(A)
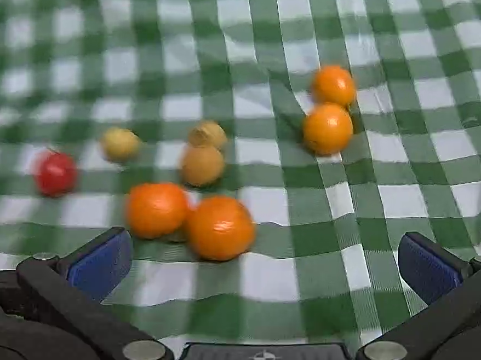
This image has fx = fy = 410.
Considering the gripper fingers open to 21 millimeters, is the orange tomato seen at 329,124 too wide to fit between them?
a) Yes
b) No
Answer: a
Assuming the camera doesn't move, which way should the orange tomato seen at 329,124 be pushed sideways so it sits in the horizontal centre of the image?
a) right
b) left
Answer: b
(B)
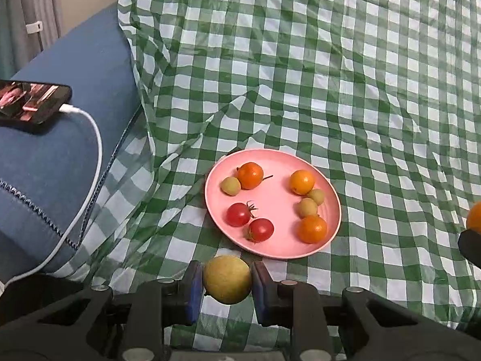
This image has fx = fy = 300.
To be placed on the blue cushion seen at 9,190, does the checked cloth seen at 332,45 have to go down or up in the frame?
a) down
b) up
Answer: a
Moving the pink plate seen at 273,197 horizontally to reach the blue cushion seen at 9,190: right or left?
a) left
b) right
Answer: a
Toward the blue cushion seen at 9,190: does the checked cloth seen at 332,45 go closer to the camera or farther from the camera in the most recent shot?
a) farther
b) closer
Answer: b
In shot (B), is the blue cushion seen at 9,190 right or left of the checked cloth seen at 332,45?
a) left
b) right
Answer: a
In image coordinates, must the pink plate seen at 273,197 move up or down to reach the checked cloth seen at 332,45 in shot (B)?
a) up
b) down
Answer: a
